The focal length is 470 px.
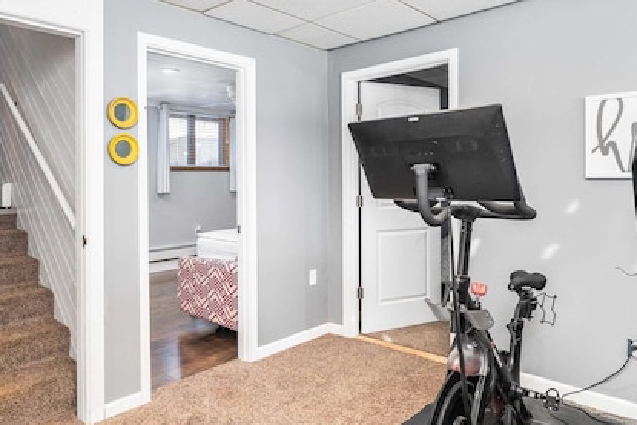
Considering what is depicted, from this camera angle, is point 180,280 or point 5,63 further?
point 180,280

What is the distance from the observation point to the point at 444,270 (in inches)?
199

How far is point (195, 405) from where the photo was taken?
8.97 ft

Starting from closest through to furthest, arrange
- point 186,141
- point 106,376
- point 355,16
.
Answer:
point 106,376 → point 355,16 → point 186,141

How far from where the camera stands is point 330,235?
4.00 metres

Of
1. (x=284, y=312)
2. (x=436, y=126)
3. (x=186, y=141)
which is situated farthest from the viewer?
(x=186, y=141)

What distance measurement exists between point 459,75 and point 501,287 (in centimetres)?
140

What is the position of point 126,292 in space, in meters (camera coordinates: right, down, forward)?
(-1.12, 0.46, 2.69)

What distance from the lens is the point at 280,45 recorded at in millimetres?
3523

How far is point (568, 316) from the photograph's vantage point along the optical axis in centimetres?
288

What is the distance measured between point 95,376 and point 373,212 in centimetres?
234

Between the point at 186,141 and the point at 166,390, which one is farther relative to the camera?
the point at 186,141

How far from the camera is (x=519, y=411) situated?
243cm

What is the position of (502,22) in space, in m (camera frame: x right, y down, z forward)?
(1.15, -1.20, 2.98)

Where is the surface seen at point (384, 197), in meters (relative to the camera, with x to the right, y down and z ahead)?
(0.25, -0.06, 1.84)

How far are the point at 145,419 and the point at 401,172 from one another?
77.7 inches

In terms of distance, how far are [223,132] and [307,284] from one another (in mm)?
4427

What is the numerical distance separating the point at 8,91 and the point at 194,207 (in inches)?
149

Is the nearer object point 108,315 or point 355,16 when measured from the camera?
point 108,315

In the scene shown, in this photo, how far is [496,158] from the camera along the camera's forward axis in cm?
149

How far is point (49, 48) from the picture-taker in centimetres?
285

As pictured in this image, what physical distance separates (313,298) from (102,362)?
1791 mm

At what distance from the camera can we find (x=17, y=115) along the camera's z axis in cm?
322
